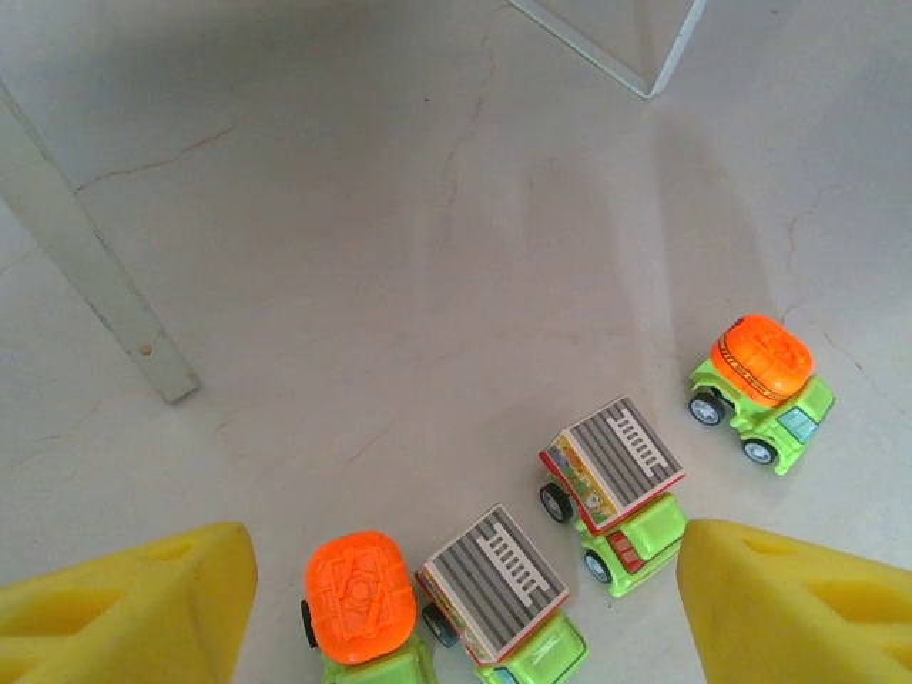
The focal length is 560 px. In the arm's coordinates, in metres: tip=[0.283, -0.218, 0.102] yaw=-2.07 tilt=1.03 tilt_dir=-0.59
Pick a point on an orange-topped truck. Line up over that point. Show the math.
Orange-topped truck: at (761, 374)
Where the gripper would land: (436, 598)
Gap right in the image ≈ 0.107 m
Gap up in the image ≈ 0.070 m
Image right, in the arm's axes = (cos(yaw), sin(yaw)) = (cos(-2.07), sin(-2.07)) = (-0.479, -0.878)
Image up, in the arm's axes = (-sin(yaw), cos(yaw)) = (0.878, -0.479)
Move = gap right × image right + gap up × image up = 0.107 × (-0.479, -0.878) + 0.070 × (0.878, -0.479) = (0.010, -0.127) m
Goal = tip + move = (0.283, -0.218) + (0.010, -0.127) = (0.293, -0.345) m
Distance to move = √(0.010² + (-0.127)²) = 0.127 m
Lined up already (within 0.02 m)? 0.127 ≥ 0.02, so no
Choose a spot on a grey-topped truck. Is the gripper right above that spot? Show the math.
Grey-topped truck: at (499, 584)
Where the gripper would land: (436, 598)
Gap right in the image ≈ 0.015 m
Gap up in the image ≈ 0.004 m
Image right, in the arm's axes = (cos(yaw), sin(yaw)) = (cos(-2.07), sin(-2.07)) = (-0.479, -0.878)
Image up, in the arm's axes = (-sin(yaw), cos(yaw)) = (0.878, -0.479)
Move = gap right × image right + gap up × image up = 0.015 × (-0.479, -0.878) + 0.004 × (0.878, -0.479) = (-0.004, -0.015) m
Goal = tip + move = (0.283, -0.218) + (-0.004, -0.015) = (0.279, -0.233) m
Distance to move = √((-0.004)² + (-0.015)²) = 0.016 m
Lined up (within 0.02 m)? 0.016 < 0.02, so yes
